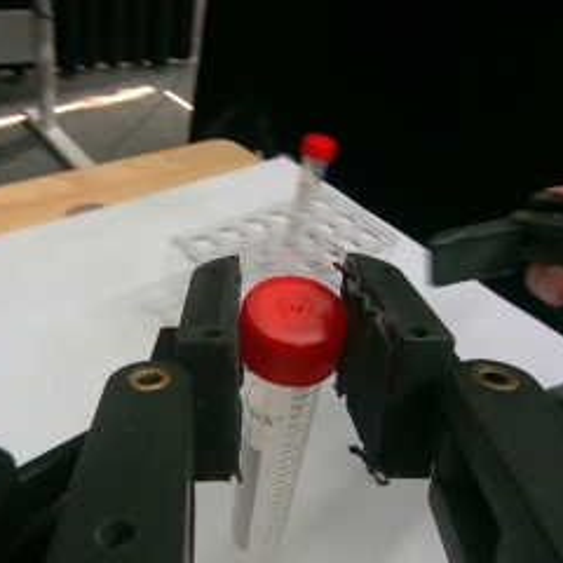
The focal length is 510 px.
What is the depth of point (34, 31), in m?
1.57
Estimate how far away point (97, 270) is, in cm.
40.0
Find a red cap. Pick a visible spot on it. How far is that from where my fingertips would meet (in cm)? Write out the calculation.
Where the fingertips would meet: at (287, 316), depth ≈ 11.4 cm
Red cap: at (294, 315), depth ≈ 8.8 cm
Ahead = object depth - fingertip depth = 8.8 - 11.4 = -2.6 cm
Right of the fingertips ≈ -0.1 cm
Down from the fingertips ≈ -0.2 cm
Total distance = sqrt(ahead^2 + right^2 + down^2) = sqrt((-2.6)^2 + (-0.1)^2 + (-0.2)^2) = 2.6 cm
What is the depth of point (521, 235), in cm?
22.3
